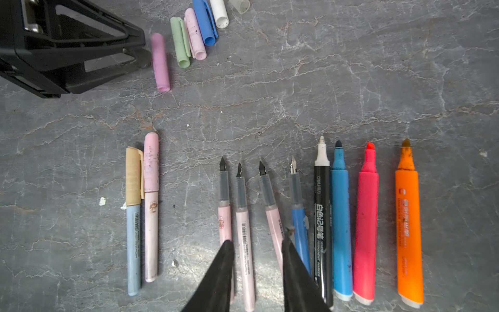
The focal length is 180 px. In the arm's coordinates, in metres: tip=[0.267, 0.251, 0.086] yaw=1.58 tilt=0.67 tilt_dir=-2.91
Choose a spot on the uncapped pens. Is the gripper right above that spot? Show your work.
Uncapped pens: pixel (340, 216)
Going straight down, the gripper lands at: (267, 225)
Error right in the picture ≈ 0.061 m
Error up in the picture ≈ 0.009 m
Picture right, in the arm's axes = (cos(yaw), sin(yaw)) = (cos(1.58), sin(1.58)) = (-0.009, 1.000)
Picture up, in the arm's axes = (-sin(yaw), cos(yaw)) = (-1.000, -0.009)
Move = error right * picture right + error up * picture up = 0.061 * (-0.009, 1.000) + 0.009 * (-1.000, -0.009) = (-0.010, 0.061) m
Goal = tip + move = (0.267, 0.251) + (-0.010, 0.061) = (0.257, 0.312) m
Distance to move = sqrt((-0.010)^2 + 0.061^2) = 0.062 m
Lined up (within 0.02 m)? 0.062 >= 0.02, so no
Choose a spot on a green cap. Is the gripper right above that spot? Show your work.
Green cap: pixel (180, 43)
Going straight down, the gripper lands at: (267, 225)
Error right in the picture ≈ -0.095 m
Error up in the picture ≈ 0.180 m
Picture right, in the arm's axes = (cos(yaw), sin(yaw)) = (cos(1.58), sin(1.58)) = (-0.009, 1.000)
Picture up, in the arm's axes = (-sin(yaw), cos(yaw)) = (-1.000, -0.009)
Move = error right * picture right + error up * picture up = -0.095 * (-0.009, 1.000) + 0.180 * (-1.000, -0.009) = (-0.179, -0.097) m
Goal = tip + move = (0.267, 0.251) + (-0.179, -0.097) = (0.088, 0.154) m
Distance to move = sqrt((-0.179)^2 + (-0.097)^2) = 0.204 m
Lined up (within 0.02 m)? 0.204 >= 0.02, so no
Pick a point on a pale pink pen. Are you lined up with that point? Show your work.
Pale pink pen: pixel (244, 237)
Going straight down, the gripper lands at: (267, 225)
Error right in the picture ≈ -0.021 m
Error up in the picture ≈ -0.010 m
Picture right, in the arm's axes = (cos(yaw), sin(yaw)) = (cos(1.58), sin(1.58)) = (-0.009, 1.000)
Picture up, in the arm's axes = (-sin(yaw), cos(yaw)) = (-1.000, -0.009)
Move = error right * picture right + error up * picture up = -0.021 * (-0.009, 1.000) + (-0.010) * (-1.000, -0.009) = (0.010, -0.021) m
Goal = tip + move = (0.267, 0.251) + (0.010, -0.021) = (0.277, 0.230) m
Distance to move = sqrt(0.010^2 + (-0.021)^2) = 0.023 m
Lined up (within 0.02 m)? 0.023 >= 0.02, so no
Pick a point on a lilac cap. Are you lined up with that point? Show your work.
Lilac cap: pixel (160, 62)
Going straight down, the gripper lands at: (267, 225)
Error right in the picture ≈ -0.120 m
Error up in the picture ≈ 0.162 m
Picture right, in the arm's axes = (cos(yaw), sin(yaw)) = (cos(1.58), sin(1.58)) = (-0.009, 1.000)
Picture up, in the arm's axes = (-sin(yaw), cos(yaw)) = (-1.000, -0.009)
Move = error right * picture right + error up * picture up = -0.120 * (-0.009, 1.000) + 0.162 * (-1.000, -0.009) = (-0.161, -0.121) m
Goal = tip + move = (0.267, 0.251) + (-0.161, -0.121) = (0.106, 0.130) m
Distance to move = sqrt((-0.161)^2 + (-0.121)^2) = 0.201 m
Lined up (within 0.02 m)? 0.201 >= 0.02, so no
